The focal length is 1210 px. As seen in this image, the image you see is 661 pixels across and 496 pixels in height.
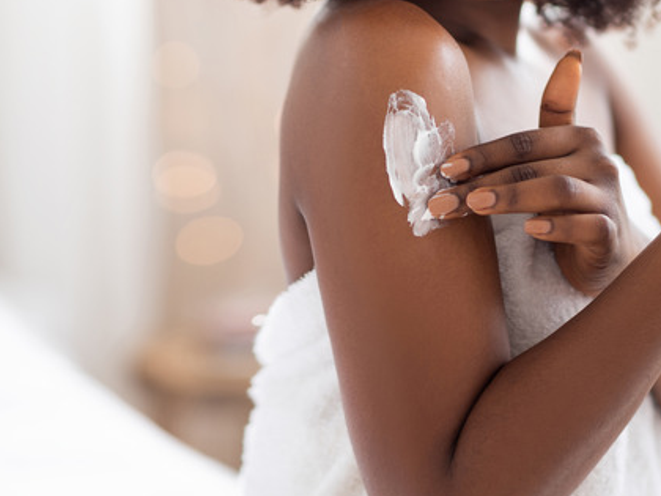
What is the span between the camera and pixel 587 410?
0.72 m

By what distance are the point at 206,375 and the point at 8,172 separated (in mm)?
718

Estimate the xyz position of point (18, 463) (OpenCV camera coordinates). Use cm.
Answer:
(-41, 28, 163)

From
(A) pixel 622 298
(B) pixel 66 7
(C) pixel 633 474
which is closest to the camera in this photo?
(A) pixel 622 298

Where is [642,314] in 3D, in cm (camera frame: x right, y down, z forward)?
(19, 4, 71)

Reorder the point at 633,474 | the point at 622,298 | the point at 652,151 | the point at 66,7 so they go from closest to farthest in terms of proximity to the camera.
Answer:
the point at 622,298 → the point at 633,474 → the point at 652,151 → the point at 66,7

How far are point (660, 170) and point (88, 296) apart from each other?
79.7 inches

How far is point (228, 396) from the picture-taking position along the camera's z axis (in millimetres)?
2804

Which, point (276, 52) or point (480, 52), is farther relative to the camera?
point (276, 52)

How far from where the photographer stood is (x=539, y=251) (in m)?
0.84

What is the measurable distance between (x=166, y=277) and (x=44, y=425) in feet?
4.49

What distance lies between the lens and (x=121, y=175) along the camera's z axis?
2918mm

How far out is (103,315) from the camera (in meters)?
3.00

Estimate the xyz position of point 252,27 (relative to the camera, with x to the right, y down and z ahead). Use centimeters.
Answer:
(-19, -54, 297)

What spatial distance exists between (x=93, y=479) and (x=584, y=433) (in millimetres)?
990

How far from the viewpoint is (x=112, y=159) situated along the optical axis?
2.91 metres

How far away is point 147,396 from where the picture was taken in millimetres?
3056

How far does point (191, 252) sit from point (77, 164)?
37 centimetres

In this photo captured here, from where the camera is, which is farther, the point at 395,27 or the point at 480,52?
the point at 480,52

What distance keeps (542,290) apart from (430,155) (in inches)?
5.9

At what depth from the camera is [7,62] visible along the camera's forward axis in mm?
2892

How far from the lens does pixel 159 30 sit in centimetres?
302

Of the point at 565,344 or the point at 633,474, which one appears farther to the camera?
the point at 633,474
